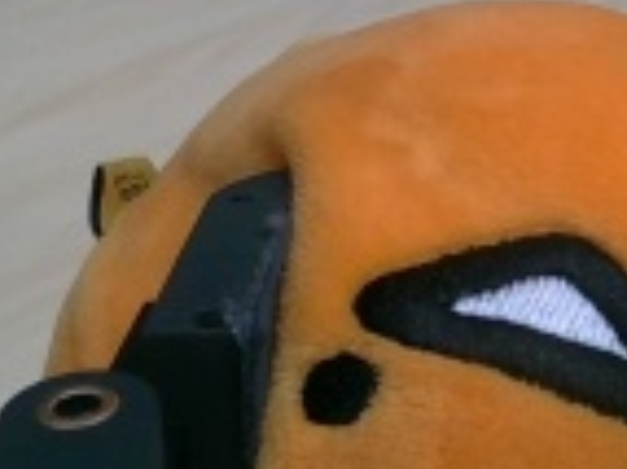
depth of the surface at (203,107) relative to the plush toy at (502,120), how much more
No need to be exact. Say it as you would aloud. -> two hundred seventy-one millimetres
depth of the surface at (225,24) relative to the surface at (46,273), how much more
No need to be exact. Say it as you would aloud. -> one hundred fourteen millimetres
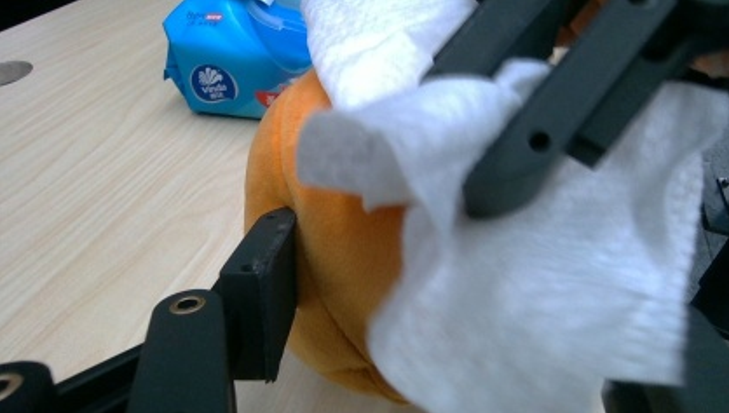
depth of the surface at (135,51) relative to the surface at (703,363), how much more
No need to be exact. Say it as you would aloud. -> three hundred fifteen millimetres
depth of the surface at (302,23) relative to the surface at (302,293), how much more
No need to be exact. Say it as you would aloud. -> one hundred sixty-two millimetres
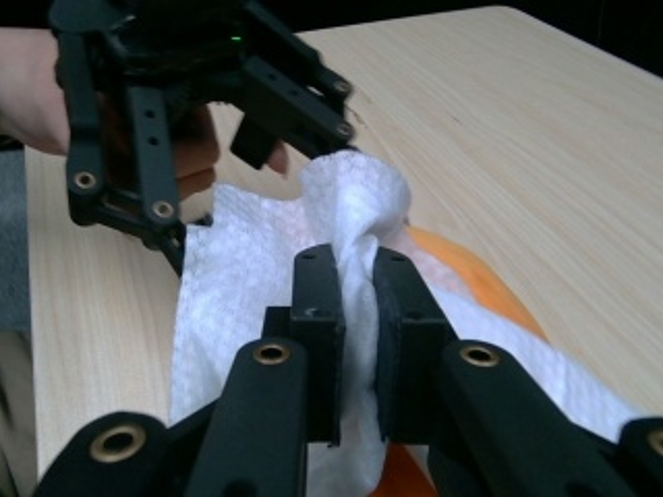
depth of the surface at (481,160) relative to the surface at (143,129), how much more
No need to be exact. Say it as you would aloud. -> two hundred twenty-three millimetres
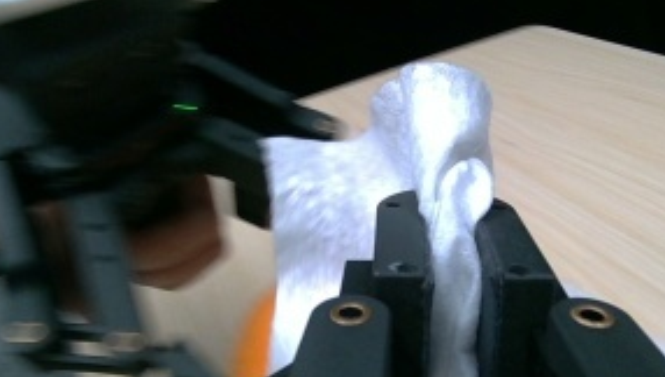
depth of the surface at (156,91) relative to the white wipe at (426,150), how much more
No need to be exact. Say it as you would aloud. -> fifty-seven millimetres
